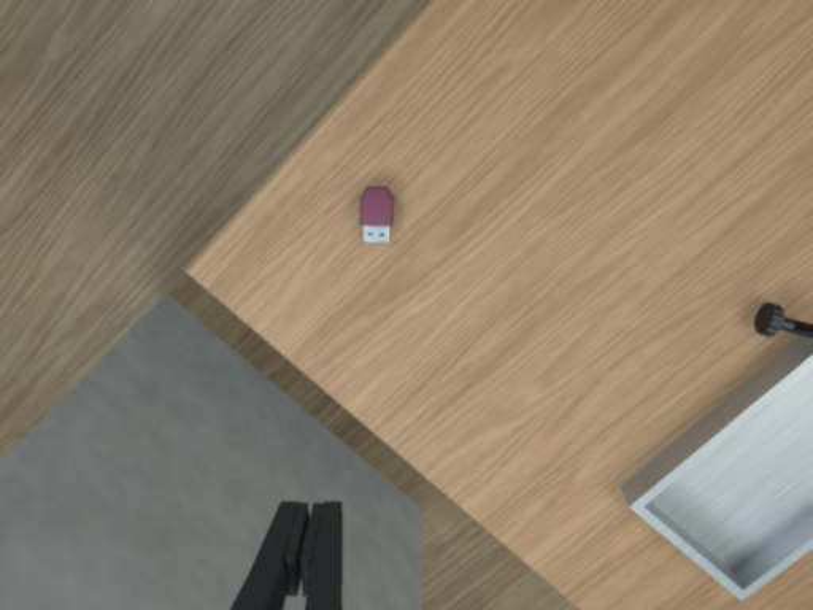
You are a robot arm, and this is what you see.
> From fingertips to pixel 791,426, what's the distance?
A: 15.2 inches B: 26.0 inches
A: 15.2 inches
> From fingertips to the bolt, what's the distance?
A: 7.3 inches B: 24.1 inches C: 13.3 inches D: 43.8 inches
C: 13.3 inches
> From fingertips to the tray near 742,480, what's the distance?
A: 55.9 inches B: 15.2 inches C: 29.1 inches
B: 15.2 inches
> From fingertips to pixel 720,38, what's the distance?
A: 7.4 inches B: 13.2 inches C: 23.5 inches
B: 13.2 inches
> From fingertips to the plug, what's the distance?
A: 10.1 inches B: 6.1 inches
A: 10.1 inches
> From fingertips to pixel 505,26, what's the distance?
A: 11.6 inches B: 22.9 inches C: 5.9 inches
A: 11.6 inches
